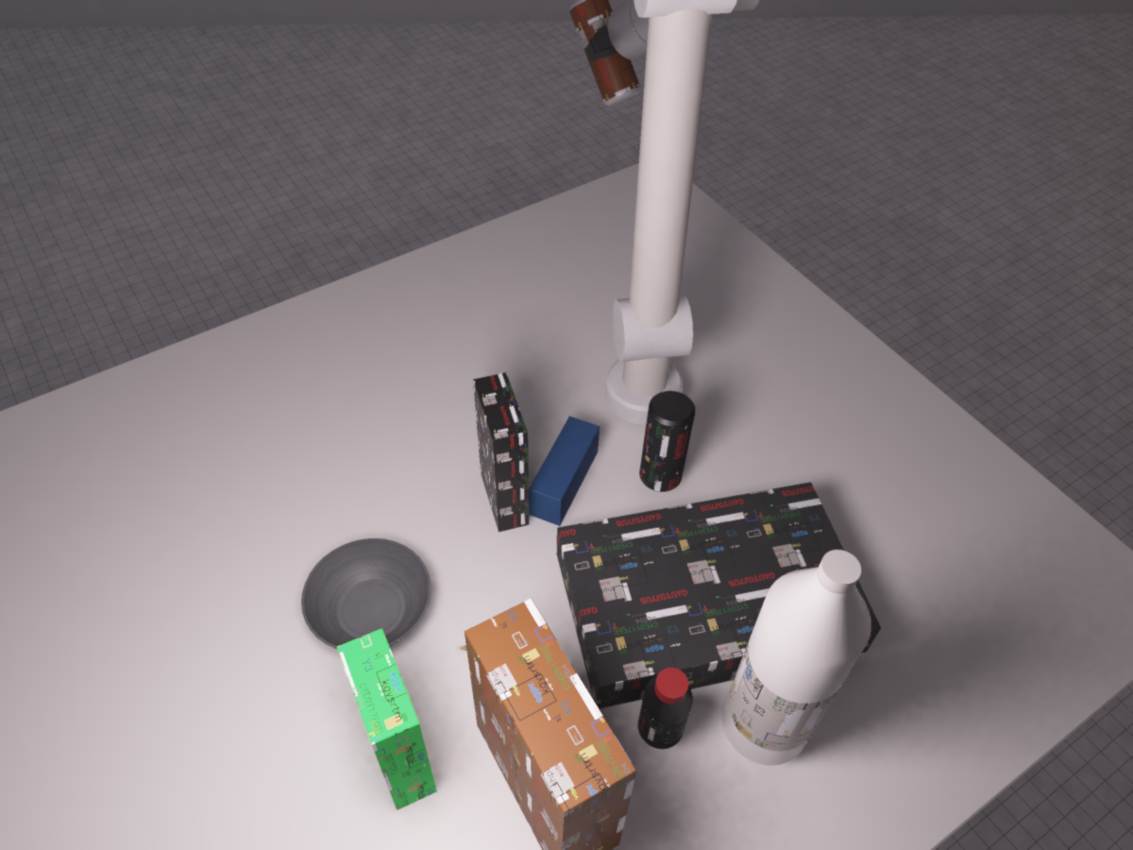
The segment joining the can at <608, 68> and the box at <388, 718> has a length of 86.6 cm.
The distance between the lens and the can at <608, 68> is 122.1 cm.
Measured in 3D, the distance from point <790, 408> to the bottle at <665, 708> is 49.7 cm.
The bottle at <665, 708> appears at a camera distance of 87.2 cm.
